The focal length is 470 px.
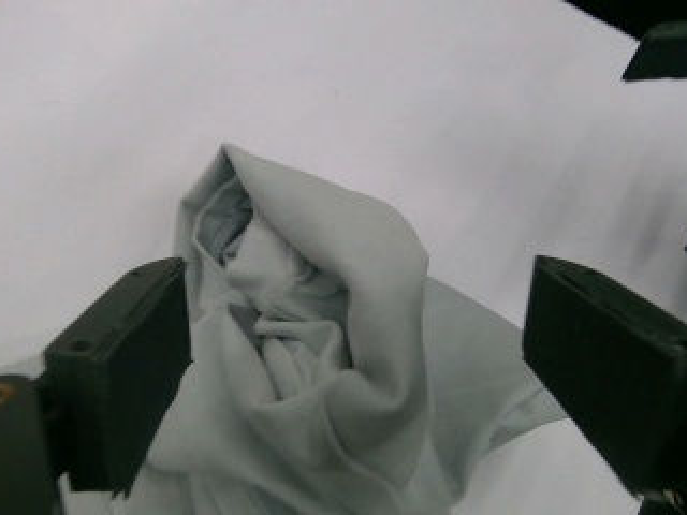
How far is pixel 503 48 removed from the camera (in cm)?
35.7

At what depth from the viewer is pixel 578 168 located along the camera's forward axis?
1.065 ft

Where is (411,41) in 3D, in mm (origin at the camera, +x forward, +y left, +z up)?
(344, -49, 158)

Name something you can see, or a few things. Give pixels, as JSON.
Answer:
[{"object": "peak", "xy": [235, 159]}]

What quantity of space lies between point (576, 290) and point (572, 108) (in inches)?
12.17

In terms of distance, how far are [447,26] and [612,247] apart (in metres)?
0.198

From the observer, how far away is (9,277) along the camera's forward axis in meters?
0.232

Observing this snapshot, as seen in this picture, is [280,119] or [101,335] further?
[280,119]

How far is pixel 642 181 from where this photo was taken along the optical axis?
329 mm

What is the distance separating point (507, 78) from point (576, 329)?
308mm

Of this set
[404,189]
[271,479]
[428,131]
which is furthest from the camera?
[428,131]

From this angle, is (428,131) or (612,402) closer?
(612,402)

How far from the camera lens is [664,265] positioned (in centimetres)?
30.5

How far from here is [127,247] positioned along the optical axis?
25.0 cm

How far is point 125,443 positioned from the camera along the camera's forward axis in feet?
0.212

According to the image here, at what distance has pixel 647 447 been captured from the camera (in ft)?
0.229

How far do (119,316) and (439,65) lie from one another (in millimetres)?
325

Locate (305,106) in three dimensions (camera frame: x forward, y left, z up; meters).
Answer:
(0.307, 0.025, 0.100)
